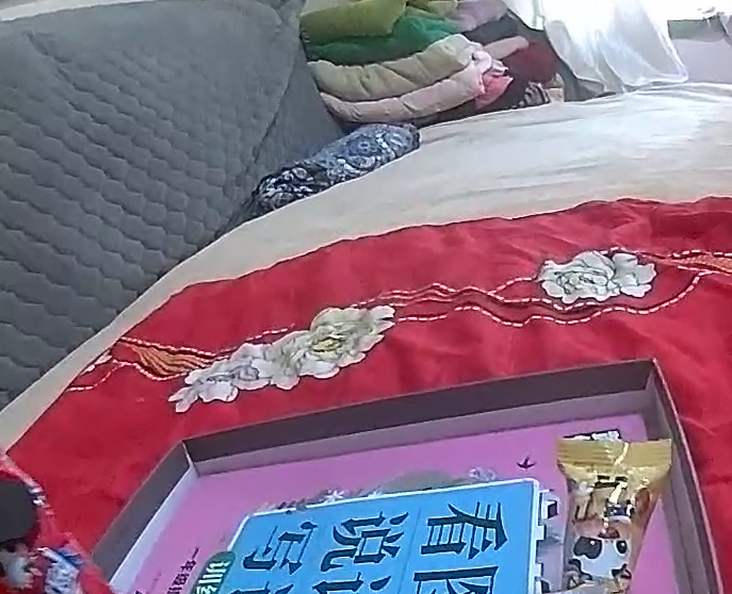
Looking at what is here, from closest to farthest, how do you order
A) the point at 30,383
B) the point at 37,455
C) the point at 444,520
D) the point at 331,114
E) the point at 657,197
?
the point at 444,520 → the point at 37,455 → the point at 657,197 → the point at 30,383 → the point at 331,114

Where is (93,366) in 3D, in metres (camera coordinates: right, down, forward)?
(-0.307, 0.058, 0.691)

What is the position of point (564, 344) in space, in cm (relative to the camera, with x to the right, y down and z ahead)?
(12.8, 2.9, 41.3)

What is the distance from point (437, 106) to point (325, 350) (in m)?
1.488

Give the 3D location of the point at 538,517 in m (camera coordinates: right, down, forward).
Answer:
(0.077, 0.099, 0.275)

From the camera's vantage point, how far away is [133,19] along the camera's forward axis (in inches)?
50.06

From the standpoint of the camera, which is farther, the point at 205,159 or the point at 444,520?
the point at 205,159

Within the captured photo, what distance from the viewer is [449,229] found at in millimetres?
714

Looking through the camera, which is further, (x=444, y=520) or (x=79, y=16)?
(x=79, y=16)

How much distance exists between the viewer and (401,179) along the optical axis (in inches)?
47.51

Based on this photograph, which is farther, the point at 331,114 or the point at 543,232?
the point at 331,114

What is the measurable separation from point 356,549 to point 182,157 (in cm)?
113.8

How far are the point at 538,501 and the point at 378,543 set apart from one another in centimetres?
7.9

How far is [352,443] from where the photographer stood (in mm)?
383

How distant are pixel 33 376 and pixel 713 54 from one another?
2722 mm

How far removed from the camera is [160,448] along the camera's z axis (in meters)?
0.475

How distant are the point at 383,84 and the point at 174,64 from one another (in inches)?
29.10

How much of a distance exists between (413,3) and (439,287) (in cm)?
162.8

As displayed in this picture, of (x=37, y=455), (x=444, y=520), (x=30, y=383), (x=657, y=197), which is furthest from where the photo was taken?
(x=30, y=383)

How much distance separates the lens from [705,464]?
26.6 cm

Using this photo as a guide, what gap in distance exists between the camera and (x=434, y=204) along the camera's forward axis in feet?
3.018

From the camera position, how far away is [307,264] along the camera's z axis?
2.468 feet

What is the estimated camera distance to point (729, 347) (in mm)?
351
